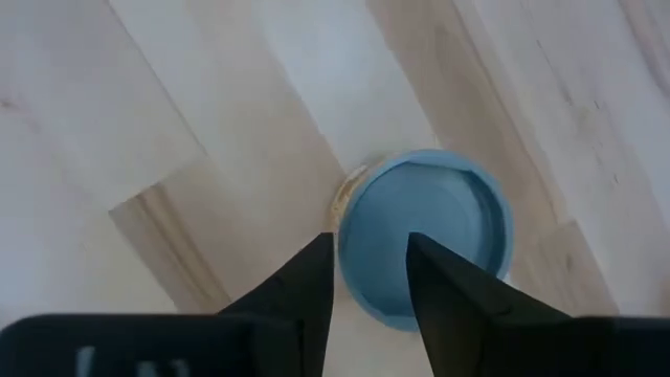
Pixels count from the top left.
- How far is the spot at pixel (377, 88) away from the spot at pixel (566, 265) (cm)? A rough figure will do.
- 13 centimetres
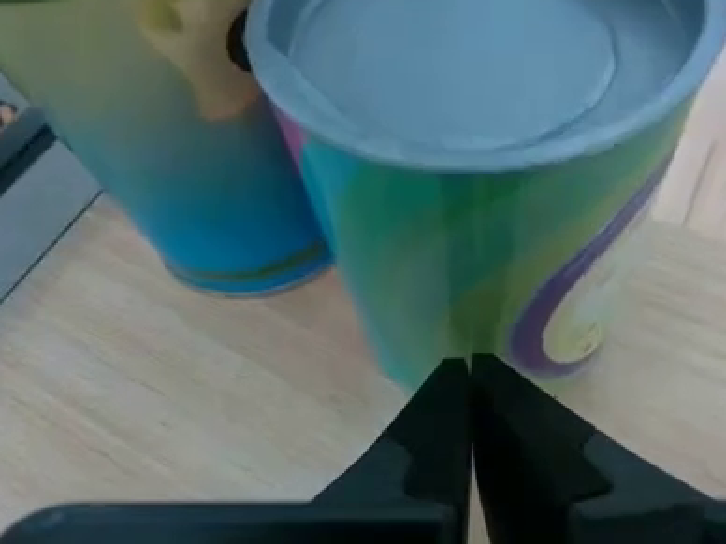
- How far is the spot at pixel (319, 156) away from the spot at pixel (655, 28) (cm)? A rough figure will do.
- 5 centimetres
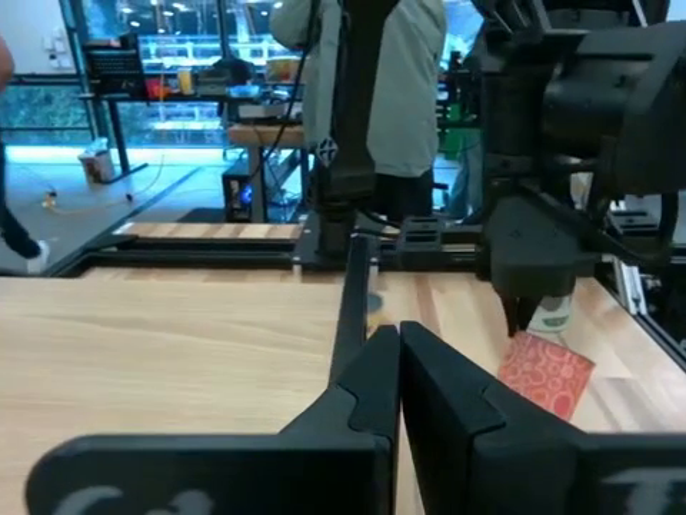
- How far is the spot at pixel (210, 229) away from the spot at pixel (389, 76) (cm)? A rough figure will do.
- 58 centimetres
